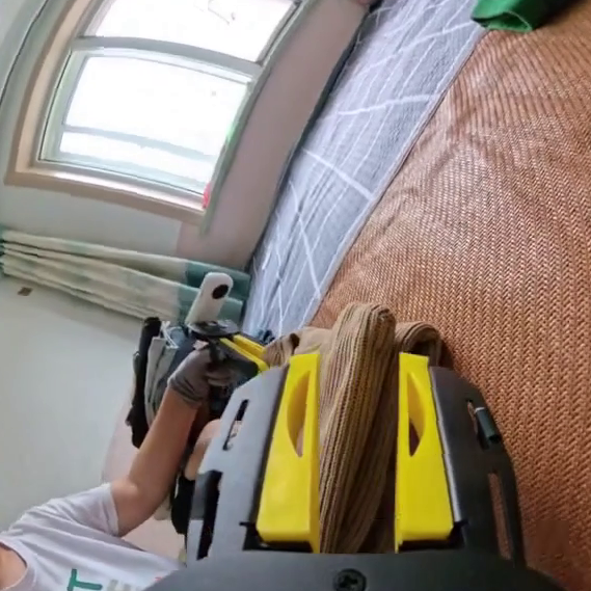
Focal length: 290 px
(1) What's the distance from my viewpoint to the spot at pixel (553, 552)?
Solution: 7.0 cm, roughly.
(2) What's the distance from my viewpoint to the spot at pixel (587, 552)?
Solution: 5.4 cm, roughly.
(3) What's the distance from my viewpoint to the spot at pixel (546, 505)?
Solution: 8.8 cm, roughly.
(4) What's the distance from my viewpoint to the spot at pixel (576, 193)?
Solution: 13.5 cm, roughly.
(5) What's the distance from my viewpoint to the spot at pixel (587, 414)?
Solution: 9.0 cm, roughly.
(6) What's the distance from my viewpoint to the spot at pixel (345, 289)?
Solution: 44.2 cm, roughly.
